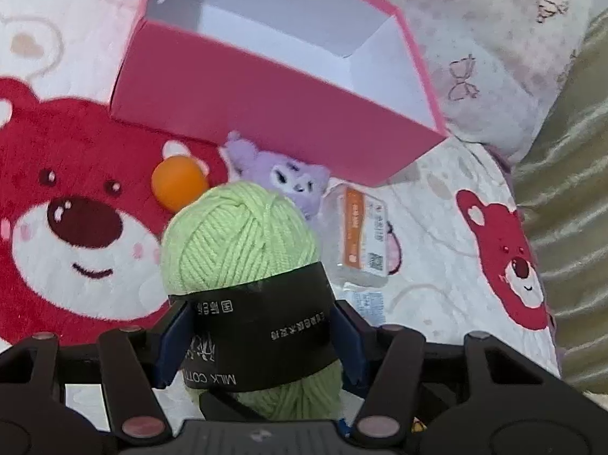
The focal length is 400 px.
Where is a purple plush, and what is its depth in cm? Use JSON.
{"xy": [299, 181], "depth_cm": 33.4}
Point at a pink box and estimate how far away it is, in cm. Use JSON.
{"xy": [275, 79], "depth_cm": 27.2}
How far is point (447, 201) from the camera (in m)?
0.48
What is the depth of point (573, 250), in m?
0.69
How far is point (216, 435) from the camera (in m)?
0.06
